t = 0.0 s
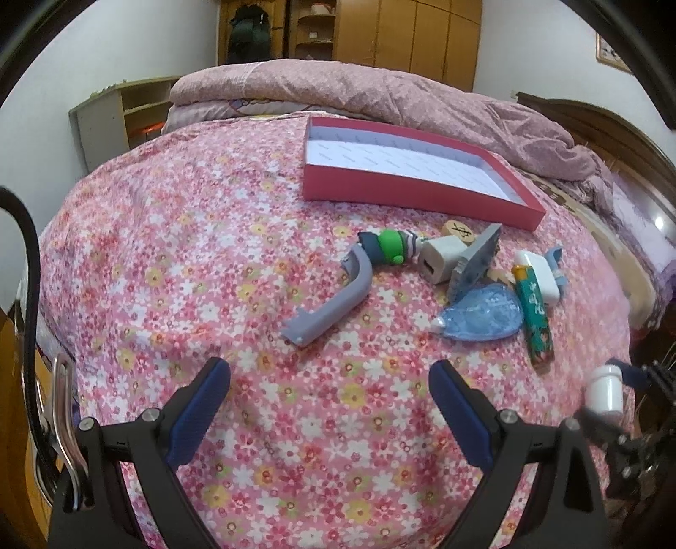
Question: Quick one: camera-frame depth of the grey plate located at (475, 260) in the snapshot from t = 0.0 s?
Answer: 0.144 meters

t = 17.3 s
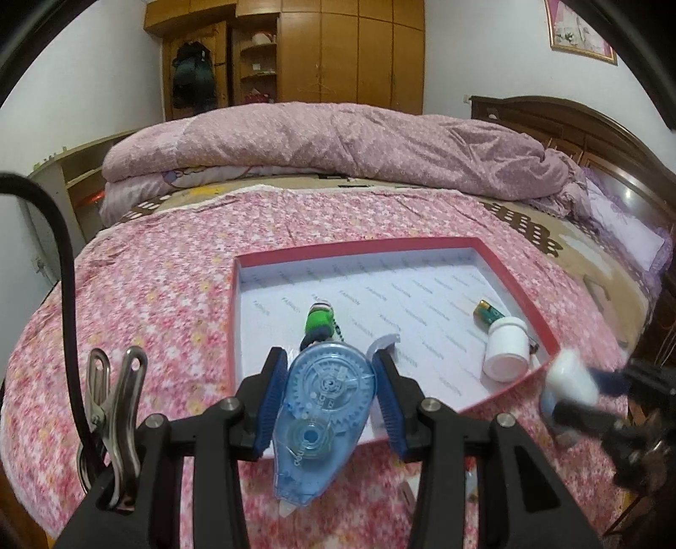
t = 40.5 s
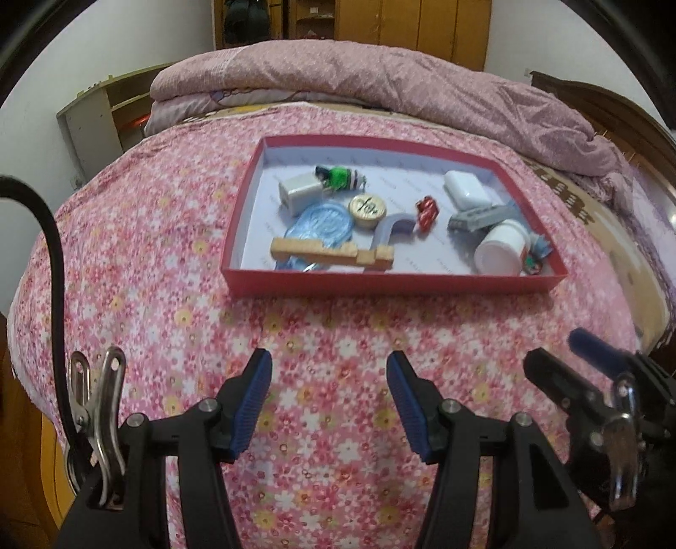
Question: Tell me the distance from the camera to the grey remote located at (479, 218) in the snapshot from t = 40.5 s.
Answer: 0.174 meters

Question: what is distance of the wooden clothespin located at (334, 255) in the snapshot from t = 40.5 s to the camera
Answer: 0.154 meters

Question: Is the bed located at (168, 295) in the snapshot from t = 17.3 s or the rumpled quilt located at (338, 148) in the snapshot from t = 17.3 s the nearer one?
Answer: the bed

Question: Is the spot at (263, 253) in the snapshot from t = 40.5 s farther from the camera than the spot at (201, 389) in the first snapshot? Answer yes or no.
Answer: yes

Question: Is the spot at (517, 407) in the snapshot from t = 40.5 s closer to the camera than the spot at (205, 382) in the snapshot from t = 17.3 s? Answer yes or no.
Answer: yes

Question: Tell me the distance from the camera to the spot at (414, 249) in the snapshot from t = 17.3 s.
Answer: 0.269 meters

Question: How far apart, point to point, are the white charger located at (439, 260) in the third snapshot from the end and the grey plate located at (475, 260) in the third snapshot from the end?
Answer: 0.024 meters

